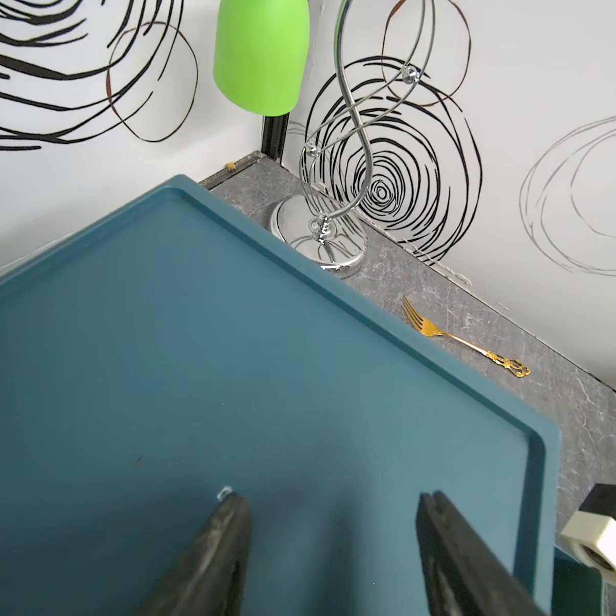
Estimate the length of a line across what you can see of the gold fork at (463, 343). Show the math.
Real size ≈ 18.2 cm
Opposite edges: (403, 309), (522, 377)
Apparent size = √((522 - 403)² + (377 - 309)²) = 137 px
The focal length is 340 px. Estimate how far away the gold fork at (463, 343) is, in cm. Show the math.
Depth = focal length × real size / apparent size = 340 × 18.2 / 137 = 45.2 cm
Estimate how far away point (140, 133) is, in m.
0.411
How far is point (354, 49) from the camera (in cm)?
49.0
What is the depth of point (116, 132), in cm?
38.5
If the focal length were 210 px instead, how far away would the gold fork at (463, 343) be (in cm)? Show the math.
Depth = focal length × real size / apparent size = 210 × 18.2 / 137 = 27.9 cm
